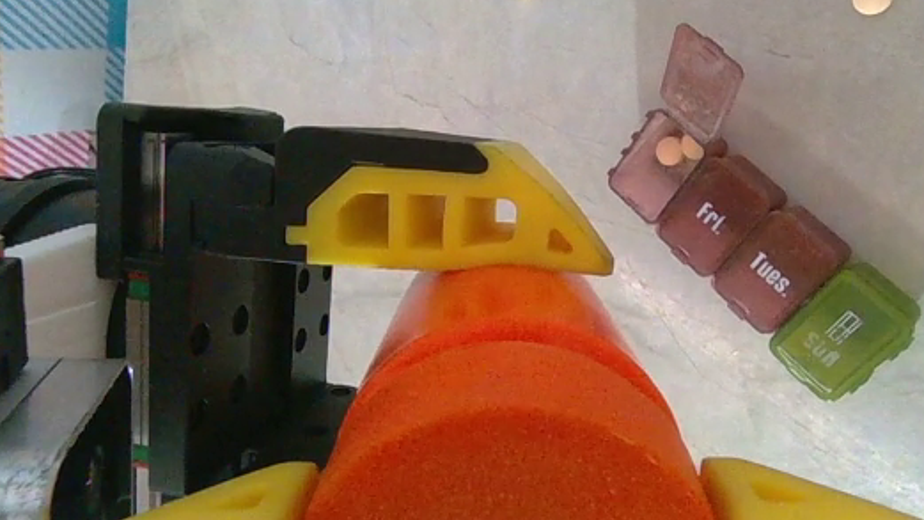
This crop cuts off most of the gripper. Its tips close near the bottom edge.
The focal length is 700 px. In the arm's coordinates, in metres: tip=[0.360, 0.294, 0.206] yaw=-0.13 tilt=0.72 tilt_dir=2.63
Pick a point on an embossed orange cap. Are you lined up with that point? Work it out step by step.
Embossed orange cap: at (516, 503)
Where the gripper would land, going straight down: (499, 501)
Error right in the image ≈ 0.012 m
Error up in the image ≈ 0.010 m
Image right, in the arm's axes = (cos(yaw), sin(yaw)) = (cos(-0.13), sin(-0.13)) = (0.992, -0.130)
Image up, in the arm's axes = (-sin(yaw), cos(yaw)) = (0.130, 0.992)
Move = error right × image right + error up × image up = 0.012 × (0.992, -0.130) + 0.010 × (0.130, 0.992) = (0.013, 0.008) m
Goal = tip + move = (0.360, 0.294) + (0.013, 0.008) = (0.373, 0.302) m
Length of the move = √(0.013² + 0.008²) = 0.015 m
Lined up (within 0.02 m)? 0.015 < 0.02, so yes
